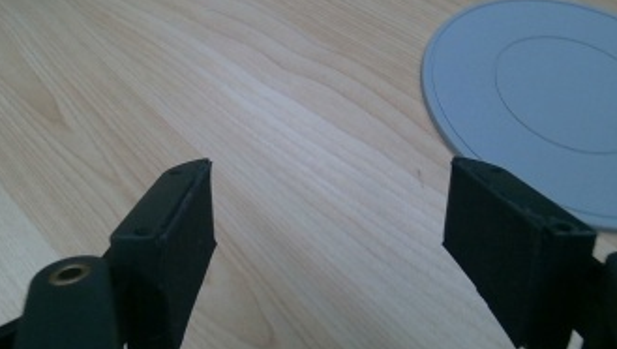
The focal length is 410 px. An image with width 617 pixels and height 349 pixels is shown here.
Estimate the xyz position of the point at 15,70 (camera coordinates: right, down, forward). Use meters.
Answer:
(-0.168, -0.060, 0.225)

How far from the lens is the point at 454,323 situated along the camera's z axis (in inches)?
6.56

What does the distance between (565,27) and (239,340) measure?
0.843 feet

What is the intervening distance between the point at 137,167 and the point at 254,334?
0.318 ft

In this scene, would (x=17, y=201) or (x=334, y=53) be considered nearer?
(x=17, y=201)

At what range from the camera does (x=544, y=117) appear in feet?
0.702

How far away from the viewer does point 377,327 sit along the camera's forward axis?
0.165m

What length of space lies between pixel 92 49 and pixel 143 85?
0.045 meters

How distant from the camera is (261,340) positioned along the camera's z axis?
0.161 metres

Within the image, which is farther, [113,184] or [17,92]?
[17,92]

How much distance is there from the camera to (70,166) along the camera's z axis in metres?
0.196

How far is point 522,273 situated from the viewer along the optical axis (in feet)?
0.235

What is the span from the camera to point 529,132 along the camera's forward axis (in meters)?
0.209

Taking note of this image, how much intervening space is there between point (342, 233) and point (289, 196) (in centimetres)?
3.0

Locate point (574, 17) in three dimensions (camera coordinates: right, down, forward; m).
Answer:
(0.166, -0.098, 0.254)

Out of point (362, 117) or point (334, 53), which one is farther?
point (334, 53)

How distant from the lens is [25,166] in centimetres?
19.5

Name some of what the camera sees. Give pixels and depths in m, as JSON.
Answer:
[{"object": "grey plate", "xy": [574, 106], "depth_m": 0.218}]
